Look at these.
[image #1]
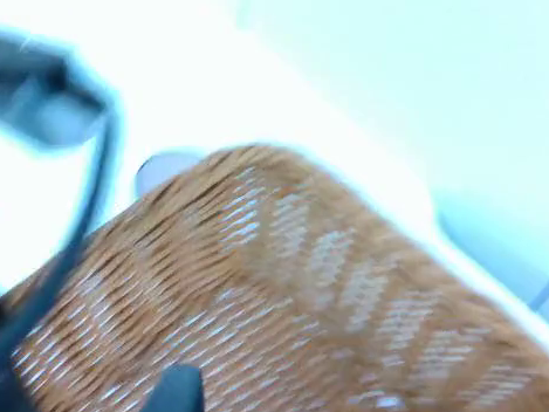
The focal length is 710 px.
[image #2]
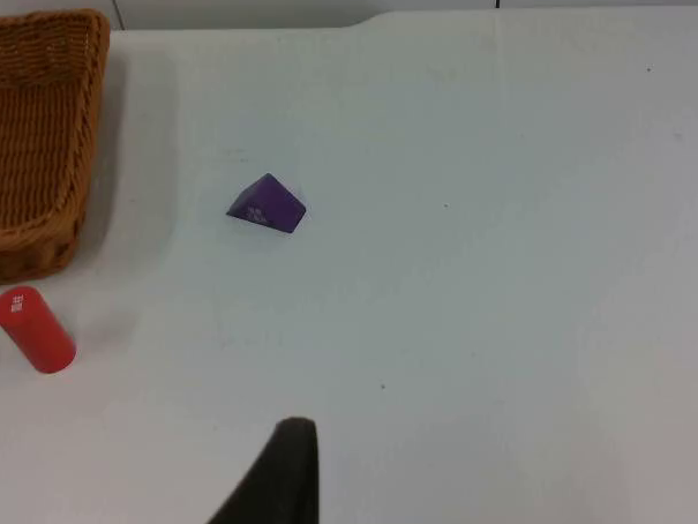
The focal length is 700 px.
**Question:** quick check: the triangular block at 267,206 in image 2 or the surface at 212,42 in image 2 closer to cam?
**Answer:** It's the triangular block at 267,206 in image 2.

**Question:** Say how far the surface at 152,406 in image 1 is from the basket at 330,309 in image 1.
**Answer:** roughly 43.3cm

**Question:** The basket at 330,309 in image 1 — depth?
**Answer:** About 52.2cm from the camera.

